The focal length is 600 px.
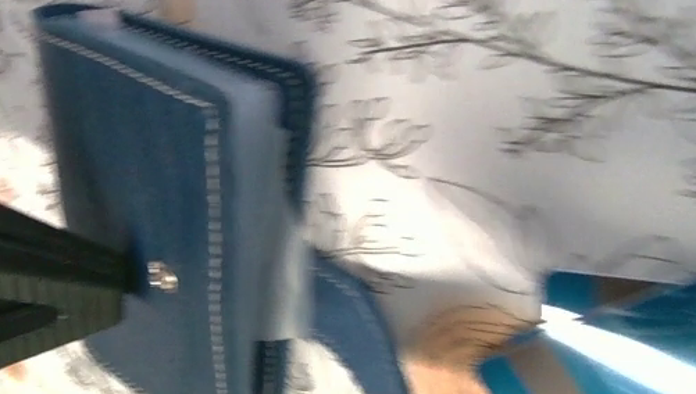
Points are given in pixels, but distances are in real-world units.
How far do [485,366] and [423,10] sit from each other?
0.07 metres

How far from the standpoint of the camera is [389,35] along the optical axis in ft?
0.35

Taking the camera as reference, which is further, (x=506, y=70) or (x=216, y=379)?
(x=216, y=379)

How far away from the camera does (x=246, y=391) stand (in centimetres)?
13.8

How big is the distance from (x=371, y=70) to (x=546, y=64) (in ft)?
0.10

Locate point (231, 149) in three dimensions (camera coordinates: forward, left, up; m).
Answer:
(0.102, 0.020, 0.008)

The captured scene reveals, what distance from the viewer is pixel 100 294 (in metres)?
0.14

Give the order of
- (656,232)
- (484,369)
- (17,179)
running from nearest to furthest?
(656,232)
(484,369)
(17,179)

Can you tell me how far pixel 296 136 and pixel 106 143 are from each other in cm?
4.6

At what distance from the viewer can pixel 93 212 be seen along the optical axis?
0.15 meters

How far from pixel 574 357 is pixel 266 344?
6.9 centimetres

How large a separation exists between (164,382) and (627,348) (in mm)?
109

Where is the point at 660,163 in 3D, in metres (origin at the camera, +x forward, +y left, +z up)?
(0.090, -0.044, 0.005)

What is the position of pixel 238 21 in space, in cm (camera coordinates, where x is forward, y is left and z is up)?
(12.4, 2.3, 3.7)

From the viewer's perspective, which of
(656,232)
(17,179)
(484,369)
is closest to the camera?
(656,232)

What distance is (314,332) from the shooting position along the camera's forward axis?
141 mm

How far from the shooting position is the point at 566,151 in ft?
0.32

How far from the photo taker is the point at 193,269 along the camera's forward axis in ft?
0.40

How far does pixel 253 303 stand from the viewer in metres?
0.12

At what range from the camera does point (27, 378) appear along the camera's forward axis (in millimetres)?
270

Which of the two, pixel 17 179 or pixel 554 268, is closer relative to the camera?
pixel 554 268

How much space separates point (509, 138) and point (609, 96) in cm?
1.6

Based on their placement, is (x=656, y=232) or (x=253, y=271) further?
(x=253, y=271)
